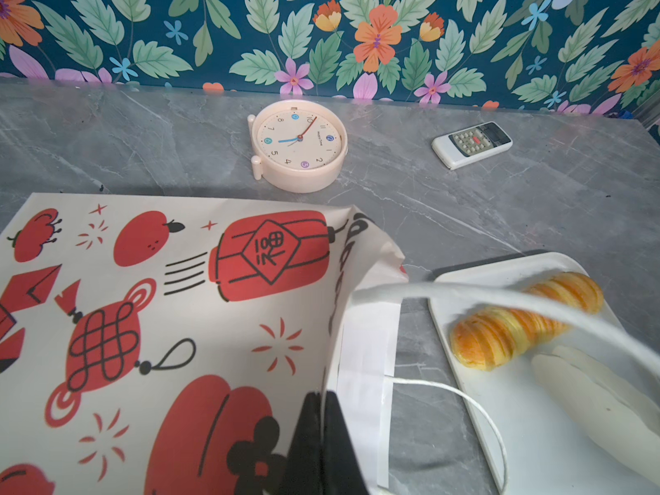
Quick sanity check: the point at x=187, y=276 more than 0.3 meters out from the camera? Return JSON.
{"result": false}
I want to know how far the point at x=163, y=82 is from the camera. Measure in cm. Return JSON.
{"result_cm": 42.9}
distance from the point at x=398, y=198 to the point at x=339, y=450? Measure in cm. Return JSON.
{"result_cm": 34.1}
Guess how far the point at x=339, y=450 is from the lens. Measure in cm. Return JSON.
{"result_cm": 6.7}
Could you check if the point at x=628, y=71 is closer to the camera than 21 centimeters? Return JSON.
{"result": false}
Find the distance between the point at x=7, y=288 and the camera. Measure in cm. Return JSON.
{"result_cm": 21.3}
